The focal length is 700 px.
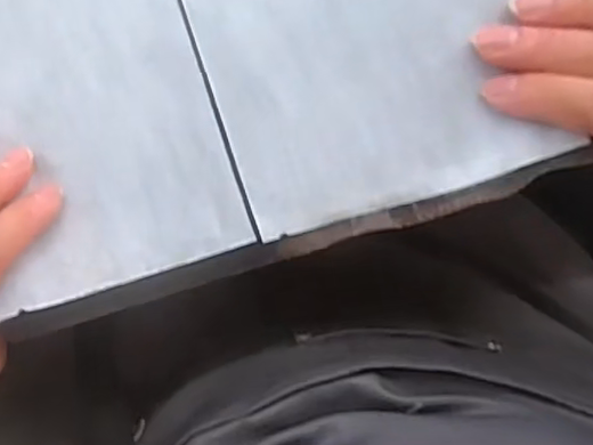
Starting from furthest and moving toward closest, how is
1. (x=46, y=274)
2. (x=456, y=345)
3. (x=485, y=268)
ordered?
(x=485, y=268)
(x=456, y=345)
(x=46, y=274)

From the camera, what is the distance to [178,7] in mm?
288

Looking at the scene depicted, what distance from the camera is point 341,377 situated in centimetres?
34.6

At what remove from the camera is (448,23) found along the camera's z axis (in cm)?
30.1

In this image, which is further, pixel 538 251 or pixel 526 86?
pixel 538 251

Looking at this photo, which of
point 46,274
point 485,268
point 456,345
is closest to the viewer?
point 46,274

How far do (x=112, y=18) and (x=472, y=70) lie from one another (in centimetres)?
14.7

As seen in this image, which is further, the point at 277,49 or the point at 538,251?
the point at 538,251

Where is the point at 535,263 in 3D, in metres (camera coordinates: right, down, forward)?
(0.123, 0.019, 0.437)

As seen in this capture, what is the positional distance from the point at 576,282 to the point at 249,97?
228mm

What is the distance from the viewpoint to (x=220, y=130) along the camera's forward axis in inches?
11.61

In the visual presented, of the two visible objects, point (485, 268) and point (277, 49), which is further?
point (485, 268)

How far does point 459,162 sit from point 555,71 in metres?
0.048

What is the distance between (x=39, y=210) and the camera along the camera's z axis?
27.3cm

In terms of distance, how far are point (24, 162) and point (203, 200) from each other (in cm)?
7.7

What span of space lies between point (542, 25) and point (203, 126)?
0.438 ft

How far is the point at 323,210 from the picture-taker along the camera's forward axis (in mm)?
305

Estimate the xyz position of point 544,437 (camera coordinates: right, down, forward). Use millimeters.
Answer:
(94, 84, 332)

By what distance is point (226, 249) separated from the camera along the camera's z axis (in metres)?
0.301

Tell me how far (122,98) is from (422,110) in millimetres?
122

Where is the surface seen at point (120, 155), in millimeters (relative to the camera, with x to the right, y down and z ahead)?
(-75, -28, 293)

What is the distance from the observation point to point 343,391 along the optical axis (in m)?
0.344

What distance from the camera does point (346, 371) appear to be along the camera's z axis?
0.348 meters
